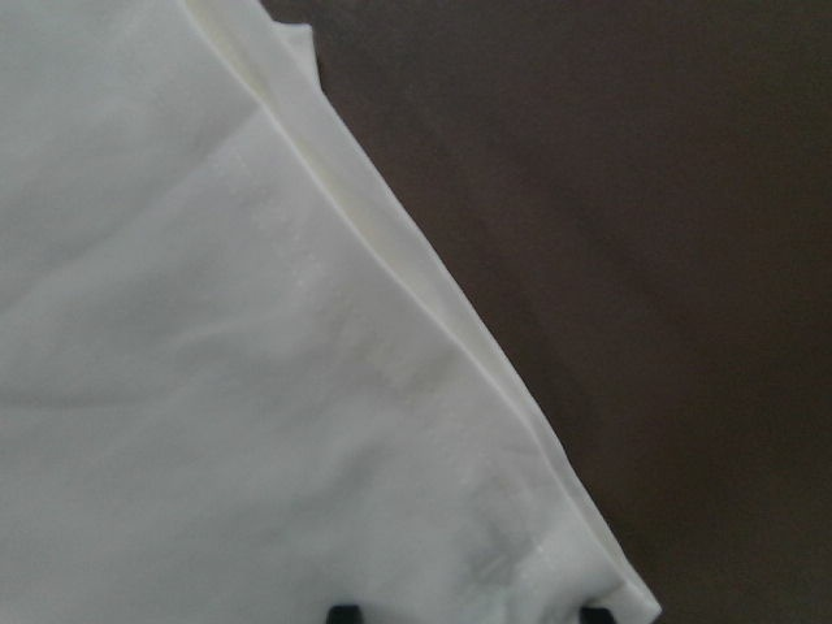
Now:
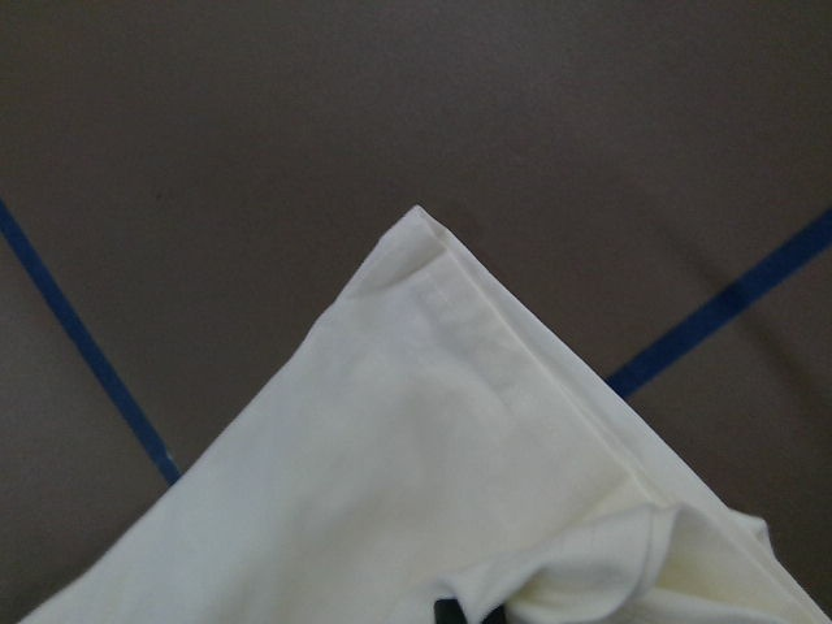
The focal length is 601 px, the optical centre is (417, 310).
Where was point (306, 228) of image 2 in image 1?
out of view
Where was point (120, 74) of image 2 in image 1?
out of view
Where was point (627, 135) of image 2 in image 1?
out of view
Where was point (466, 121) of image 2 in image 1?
out of view
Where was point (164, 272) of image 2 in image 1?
out of view
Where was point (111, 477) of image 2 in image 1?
out of view
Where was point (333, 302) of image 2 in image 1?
out of view
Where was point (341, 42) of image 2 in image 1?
out of view
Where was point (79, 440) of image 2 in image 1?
out of view
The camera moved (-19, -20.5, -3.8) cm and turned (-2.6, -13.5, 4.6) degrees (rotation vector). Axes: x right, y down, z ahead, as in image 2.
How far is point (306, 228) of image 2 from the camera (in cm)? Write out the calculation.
In image 1: out of view, so can't triangulate
Depth by eye ≈ 25.7 cm
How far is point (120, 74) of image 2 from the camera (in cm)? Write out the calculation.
In image 1: out of view, so can't triangulate
Depth by eye ≈ 28.3 cm
